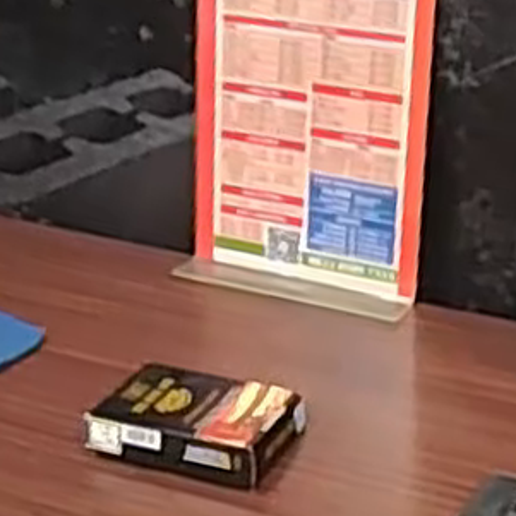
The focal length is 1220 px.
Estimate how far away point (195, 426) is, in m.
0.589
